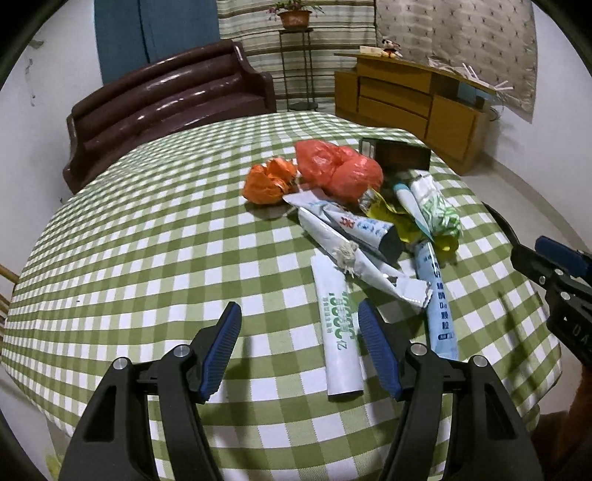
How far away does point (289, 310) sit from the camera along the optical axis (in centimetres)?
12.9

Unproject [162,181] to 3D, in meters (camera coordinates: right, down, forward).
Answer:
(-0.180, -0.089, 0.252)

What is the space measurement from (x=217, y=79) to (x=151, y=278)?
2.194 m

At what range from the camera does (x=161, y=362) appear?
0.063 m

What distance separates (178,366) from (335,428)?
76 mm

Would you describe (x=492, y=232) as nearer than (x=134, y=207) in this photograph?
Yes

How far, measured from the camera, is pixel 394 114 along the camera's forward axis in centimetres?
131.3

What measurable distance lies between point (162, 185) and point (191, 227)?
0.117m

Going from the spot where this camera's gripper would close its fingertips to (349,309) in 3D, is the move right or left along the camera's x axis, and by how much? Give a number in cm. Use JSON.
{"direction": "right", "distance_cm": 2.8}

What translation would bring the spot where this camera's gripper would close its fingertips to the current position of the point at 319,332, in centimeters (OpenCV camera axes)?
(1.1, 1.1, -1.2)

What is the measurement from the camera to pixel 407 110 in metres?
1.207

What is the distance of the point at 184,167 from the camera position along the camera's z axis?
266 millimetres

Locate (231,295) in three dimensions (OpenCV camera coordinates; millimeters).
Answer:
(-42, 30, 137)

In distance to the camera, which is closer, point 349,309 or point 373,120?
point 349,309

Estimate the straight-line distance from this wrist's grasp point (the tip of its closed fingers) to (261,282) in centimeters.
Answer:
3.0

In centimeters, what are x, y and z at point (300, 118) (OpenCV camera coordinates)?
(0.3, -24.5, 38.0)

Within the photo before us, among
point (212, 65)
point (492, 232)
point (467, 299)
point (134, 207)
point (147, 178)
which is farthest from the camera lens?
point (212, 65)

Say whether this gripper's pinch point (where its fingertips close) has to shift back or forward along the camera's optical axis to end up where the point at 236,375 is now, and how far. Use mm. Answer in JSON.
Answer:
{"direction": "back", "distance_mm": 28}

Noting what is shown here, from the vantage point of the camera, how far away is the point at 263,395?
9.5 centimetres

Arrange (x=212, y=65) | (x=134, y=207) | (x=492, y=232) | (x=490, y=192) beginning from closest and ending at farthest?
(x=492, y=232) < (x=134, y=207) < (x=490, y=192) < (x=212, y=65)

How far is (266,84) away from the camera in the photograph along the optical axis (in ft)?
4.617

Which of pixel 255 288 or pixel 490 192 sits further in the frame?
pixel 490 192

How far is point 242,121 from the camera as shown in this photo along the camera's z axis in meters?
0.407

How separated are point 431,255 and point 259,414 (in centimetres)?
13.1

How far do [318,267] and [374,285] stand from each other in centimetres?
3.6

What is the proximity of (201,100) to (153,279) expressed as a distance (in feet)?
6.555

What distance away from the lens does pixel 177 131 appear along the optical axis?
1.273 metres
